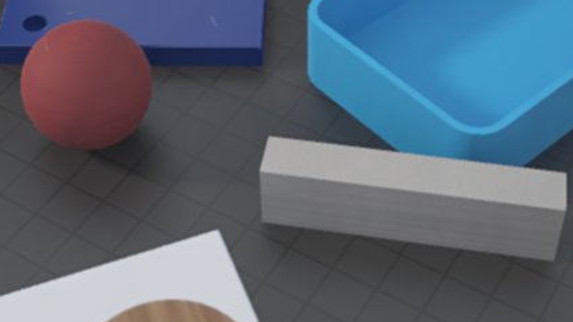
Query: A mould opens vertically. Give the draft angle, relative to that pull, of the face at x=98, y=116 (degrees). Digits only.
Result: 14
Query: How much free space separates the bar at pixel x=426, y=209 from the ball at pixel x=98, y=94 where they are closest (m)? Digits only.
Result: 0.041
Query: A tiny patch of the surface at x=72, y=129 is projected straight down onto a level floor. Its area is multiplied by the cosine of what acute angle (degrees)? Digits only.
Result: 88
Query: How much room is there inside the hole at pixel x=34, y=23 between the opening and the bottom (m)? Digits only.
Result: 0.004
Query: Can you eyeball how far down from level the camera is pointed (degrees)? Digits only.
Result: 49
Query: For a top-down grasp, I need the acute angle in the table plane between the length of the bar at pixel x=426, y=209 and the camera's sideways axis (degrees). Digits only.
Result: 10
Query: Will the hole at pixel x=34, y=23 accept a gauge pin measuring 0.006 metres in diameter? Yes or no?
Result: Yes.
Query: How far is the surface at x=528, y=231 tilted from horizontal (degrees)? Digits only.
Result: 90
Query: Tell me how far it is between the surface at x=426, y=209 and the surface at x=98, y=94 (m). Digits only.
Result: 0.100
